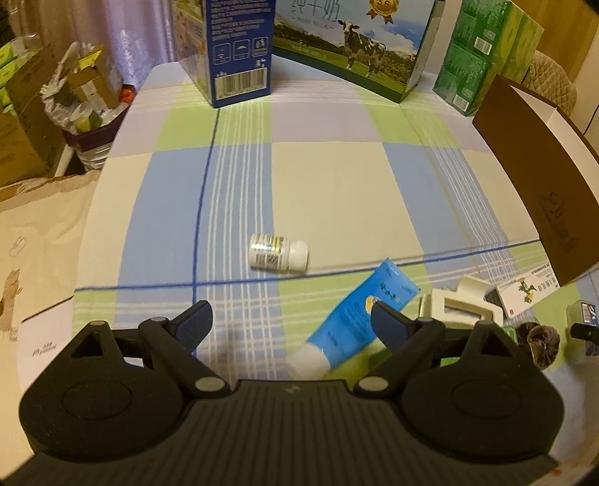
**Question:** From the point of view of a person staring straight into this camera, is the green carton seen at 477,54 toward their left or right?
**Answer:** left

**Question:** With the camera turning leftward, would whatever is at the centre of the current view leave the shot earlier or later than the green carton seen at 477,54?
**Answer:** later

